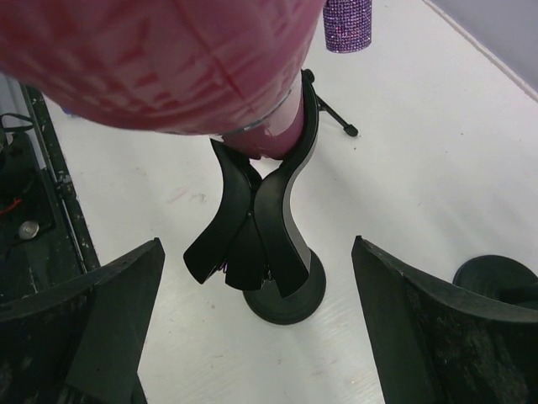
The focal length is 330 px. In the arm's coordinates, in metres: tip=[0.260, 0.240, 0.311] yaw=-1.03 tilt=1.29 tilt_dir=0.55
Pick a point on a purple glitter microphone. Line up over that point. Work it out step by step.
Purple glitter microphone: pixel (346, 17)
Spot straight below the gripper: (262, 262)
Gap right in the picture ≈ 0.063 m
Gap up in the picture ≈ 0.183 m
Picture right, in the arm's axes = (cos(yaw), sin(yaw)) = (cos(-1.03), sin(-1.03)) = (0.515, -0.857)
Picture up, in the arm's axes = (-sin(yaw), cos(yaw)) = (0.857, 0.515)
Move = gap right × picture right + gap up × picture up = 0.063 × (0.515, -0.857) + 0.183 × (0.857, 0.515) = (0.189, 0.040) m
Target = tip + move = (0.260, 0.240) + (0.189, 0.040) = (0.449, 0.280) m
Length of the move = √(0.189² + 0.040²) = 0.193 m
Already lined up (within 0.02 m)? 0.193 ≥ 0.02, so no
